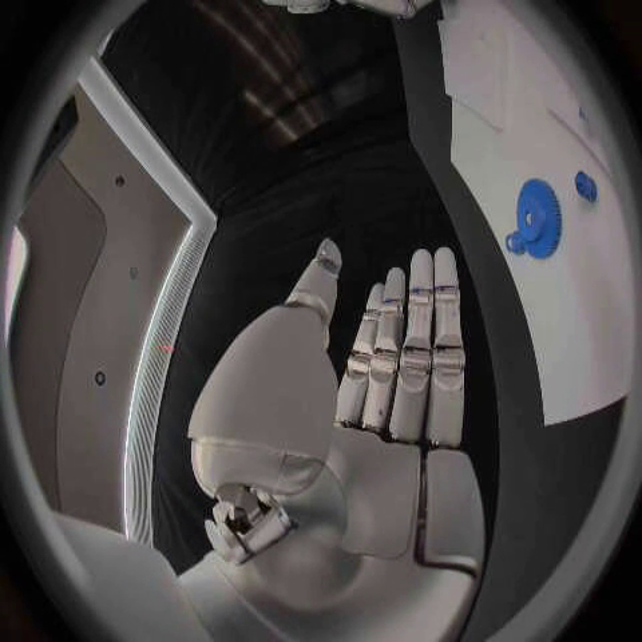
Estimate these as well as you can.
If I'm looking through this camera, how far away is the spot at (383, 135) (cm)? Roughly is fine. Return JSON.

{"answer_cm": 87}

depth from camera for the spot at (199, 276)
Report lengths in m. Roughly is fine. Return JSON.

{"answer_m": 1.40}

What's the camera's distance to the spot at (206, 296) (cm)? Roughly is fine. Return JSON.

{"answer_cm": 125}

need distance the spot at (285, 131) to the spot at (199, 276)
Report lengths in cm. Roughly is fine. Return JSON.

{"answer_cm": 119}

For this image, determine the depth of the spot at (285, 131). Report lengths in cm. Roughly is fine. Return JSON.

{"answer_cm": 94}

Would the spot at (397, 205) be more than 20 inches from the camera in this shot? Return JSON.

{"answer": true}

